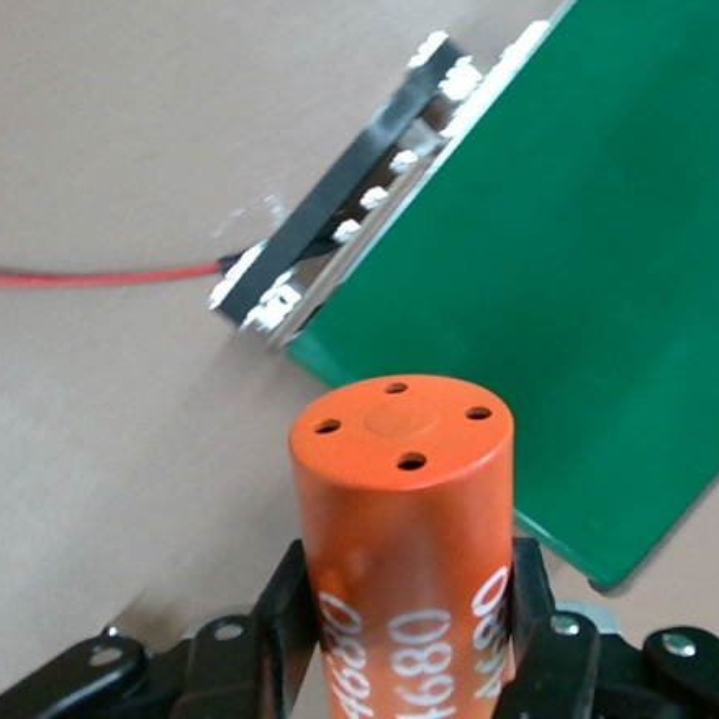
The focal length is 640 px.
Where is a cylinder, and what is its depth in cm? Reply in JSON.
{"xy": [402, 456], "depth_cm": 11.7}
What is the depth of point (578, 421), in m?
0.22
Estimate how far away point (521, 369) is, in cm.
21.5
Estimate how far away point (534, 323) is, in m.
0.21
